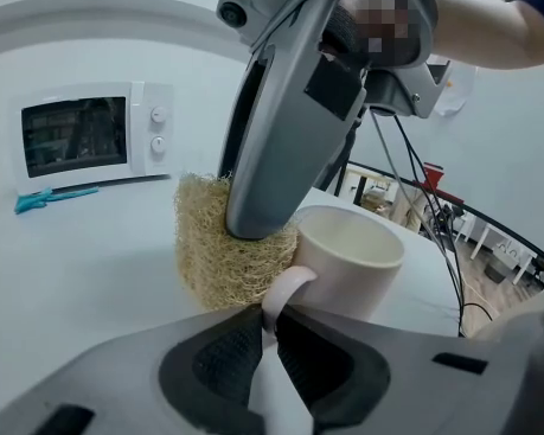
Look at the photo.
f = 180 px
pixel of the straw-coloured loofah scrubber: (x=218, y=263)
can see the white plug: nope
